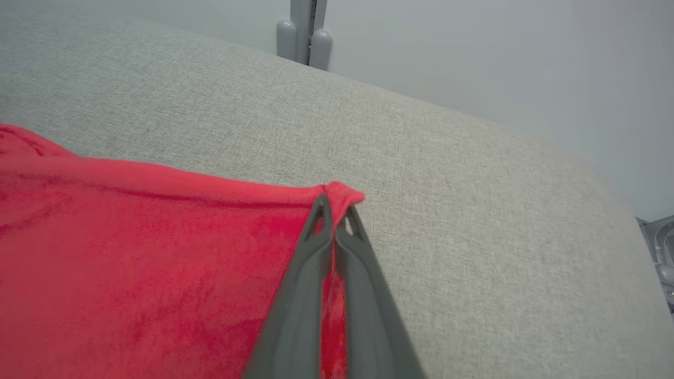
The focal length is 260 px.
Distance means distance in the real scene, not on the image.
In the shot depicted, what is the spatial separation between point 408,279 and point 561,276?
0.12 meters

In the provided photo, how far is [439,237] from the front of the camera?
17.7 cm

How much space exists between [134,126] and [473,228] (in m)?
0.25

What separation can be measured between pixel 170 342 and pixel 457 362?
0.15 m

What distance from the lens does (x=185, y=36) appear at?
0.24m

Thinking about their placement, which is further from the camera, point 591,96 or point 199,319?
point 591,96

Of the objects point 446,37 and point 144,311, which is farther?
point 446,37

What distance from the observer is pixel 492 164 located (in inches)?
8.96

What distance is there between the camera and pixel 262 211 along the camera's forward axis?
0.14 metres

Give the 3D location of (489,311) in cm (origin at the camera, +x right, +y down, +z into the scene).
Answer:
(9.7, 7.9, 15.9)

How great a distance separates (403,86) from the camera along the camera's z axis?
20.69 inches

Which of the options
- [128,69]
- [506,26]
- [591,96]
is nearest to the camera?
[128,69]

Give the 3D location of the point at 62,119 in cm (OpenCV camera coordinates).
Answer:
(-18.6, -4.6, 16.7)

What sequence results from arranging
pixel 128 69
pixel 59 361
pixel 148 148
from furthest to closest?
pixel 128 69, pixel 148 148, pixel 59 361

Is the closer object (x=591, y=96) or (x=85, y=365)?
(x=85, y=365)

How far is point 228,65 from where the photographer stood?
0.23 m

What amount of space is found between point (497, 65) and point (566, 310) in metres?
0.42

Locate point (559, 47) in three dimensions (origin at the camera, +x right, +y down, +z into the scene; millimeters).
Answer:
(355, -220, 390)

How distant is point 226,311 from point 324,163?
0.364 ft

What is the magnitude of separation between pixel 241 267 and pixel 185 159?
8.9 cm

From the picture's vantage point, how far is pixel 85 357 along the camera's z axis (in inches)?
4.11

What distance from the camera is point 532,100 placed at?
18.72 inches

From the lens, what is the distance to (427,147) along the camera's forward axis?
22.2 cm
